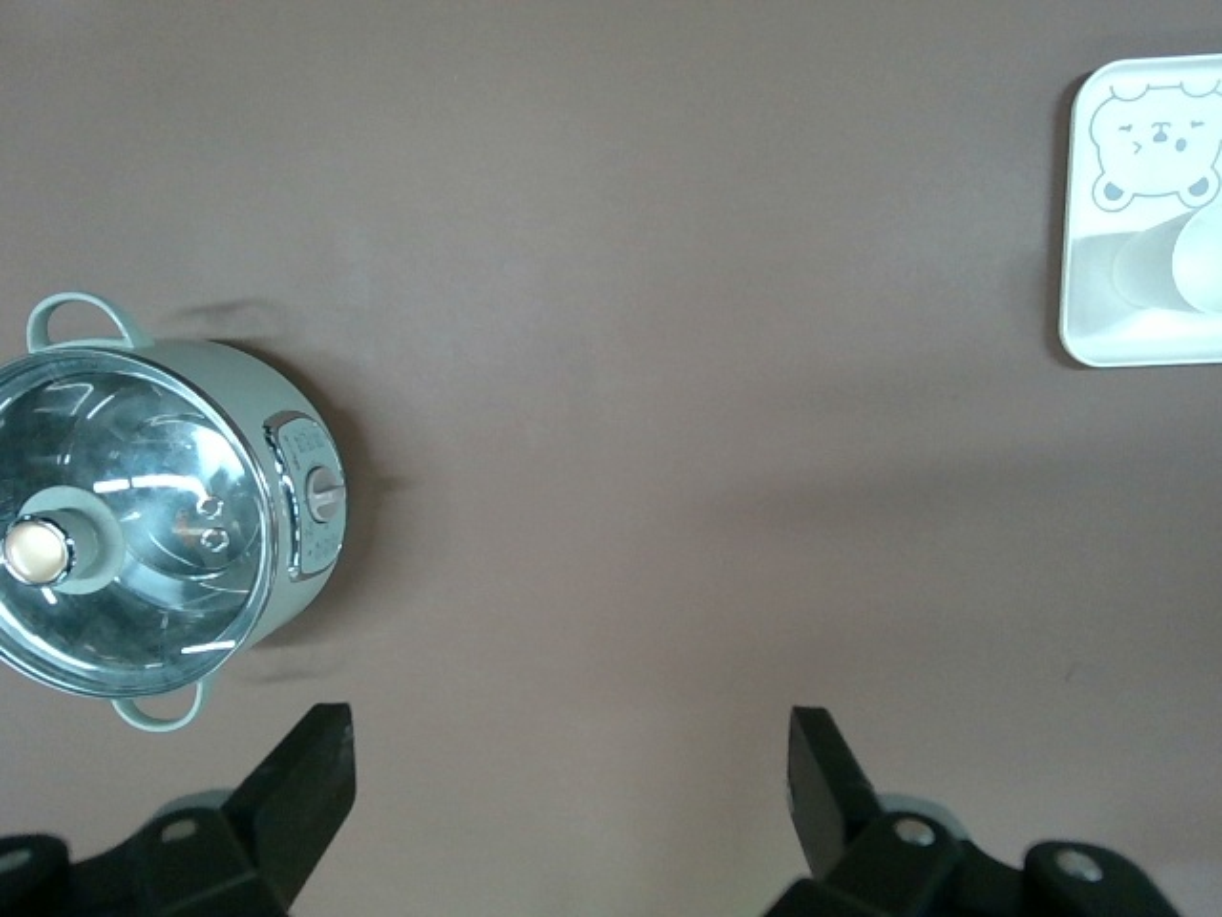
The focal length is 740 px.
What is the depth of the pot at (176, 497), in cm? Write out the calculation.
True size ≈ 26.0 cm
Edge pixels: (81, 694), (213, 345)
Size in the image = sqrt((213 - 81)^2 + (694 - 345)^2) = 373 px
Distance = focal length * true size / size in the image = 740 * 26.0 / 373 = 51.6 cm
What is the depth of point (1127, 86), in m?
0.543
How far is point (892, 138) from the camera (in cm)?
55.8
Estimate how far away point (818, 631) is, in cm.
62.3
